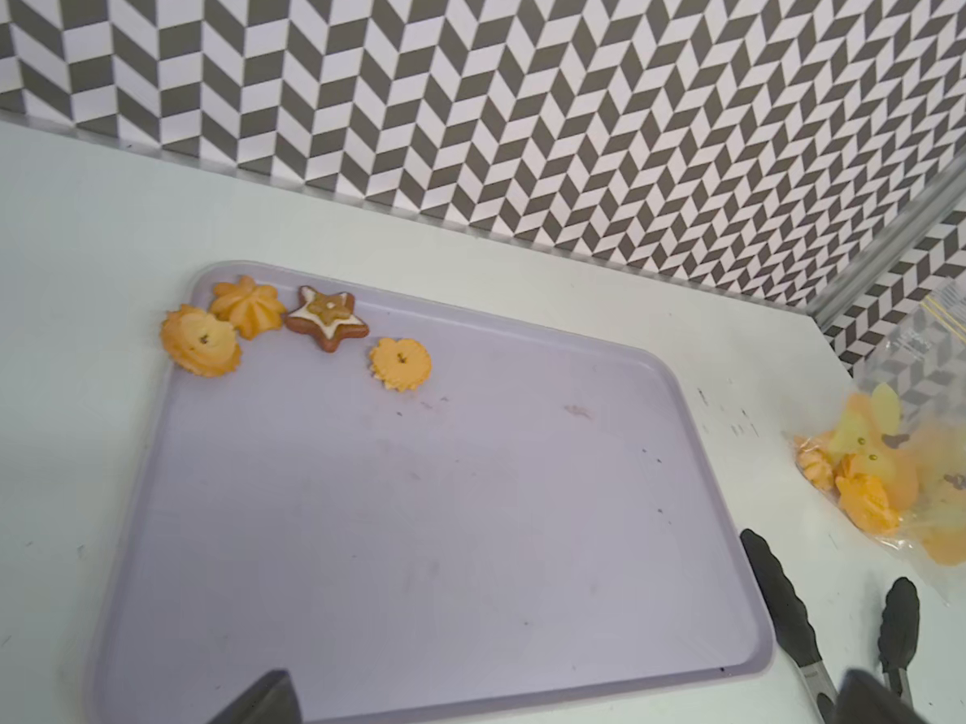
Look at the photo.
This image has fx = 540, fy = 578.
how far left or right do the fingers have to go to be in line with the lilac tray at (463, 547)
=> Just about 42 mm left.
Compute the distance along the gripper's forward axis from the finger tips to the lilac tray at (463, 547).
=> The lilac tray at (463, 547): 191 mm.
